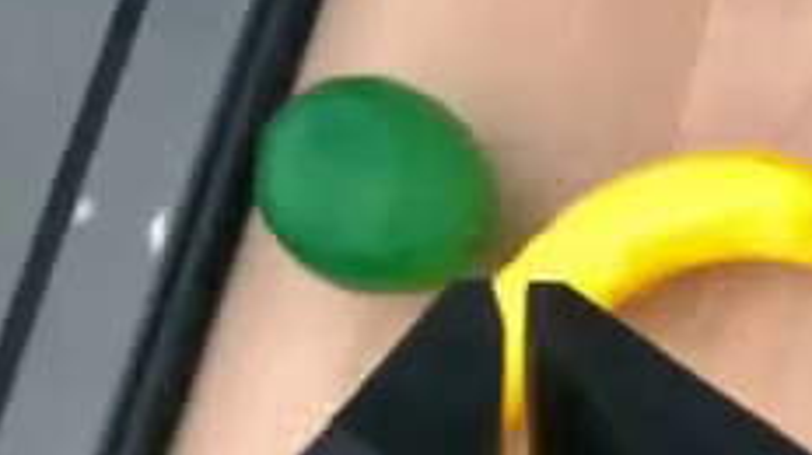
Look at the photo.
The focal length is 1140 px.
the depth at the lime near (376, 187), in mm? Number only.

338

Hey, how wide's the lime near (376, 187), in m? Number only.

0.073

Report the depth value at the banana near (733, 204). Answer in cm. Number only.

30.6

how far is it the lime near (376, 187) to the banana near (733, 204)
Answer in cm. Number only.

10.2

